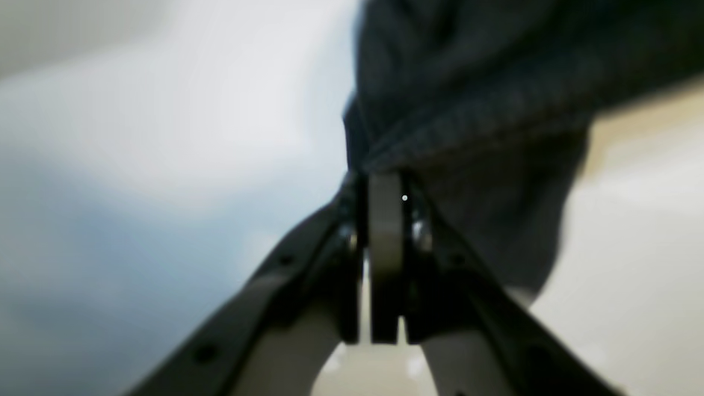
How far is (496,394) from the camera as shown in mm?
61

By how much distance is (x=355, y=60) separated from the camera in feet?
0.582

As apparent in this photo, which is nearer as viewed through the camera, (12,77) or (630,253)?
(630,253)

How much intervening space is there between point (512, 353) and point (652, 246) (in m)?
0.151

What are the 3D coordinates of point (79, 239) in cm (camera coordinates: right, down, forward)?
(-17.6, 2.7, 27.2)

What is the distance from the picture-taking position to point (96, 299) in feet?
0.894

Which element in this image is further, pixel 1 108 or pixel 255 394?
pixel 1 108

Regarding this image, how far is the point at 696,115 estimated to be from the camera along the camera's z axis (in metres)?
0.157

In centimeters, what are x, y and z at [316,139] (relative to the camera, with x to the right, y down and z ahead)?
(-1.7, -2.8, 20.2)

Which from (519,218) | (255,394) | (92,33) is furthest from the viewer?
(92,33)

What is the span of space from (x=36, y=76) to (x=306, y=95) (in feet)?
0.596

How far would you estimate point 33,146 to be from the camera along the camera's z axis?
0.273 m

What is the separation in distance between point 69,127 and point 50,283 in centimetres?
11.2

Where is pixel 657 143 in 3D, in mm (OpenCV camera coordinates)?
(128, -23, 163)

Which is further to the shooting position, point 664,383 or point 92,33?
point 92,33

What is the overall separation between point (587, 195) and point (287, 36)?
0.156 metres

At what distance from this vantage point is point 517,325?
0.066m

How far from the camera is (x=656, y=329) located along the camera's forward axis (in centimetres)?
16.9

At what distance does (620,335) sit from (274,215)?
0.579 ft

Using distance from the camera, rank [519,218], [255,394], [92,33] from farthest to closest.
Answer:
[92,33], [519,218], [255,394]

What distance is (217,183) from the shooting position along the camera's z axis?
8.89 inches

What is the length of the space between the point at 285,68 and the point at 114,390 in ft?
0.799

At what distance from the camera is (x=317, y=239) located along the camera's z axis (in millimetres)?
92
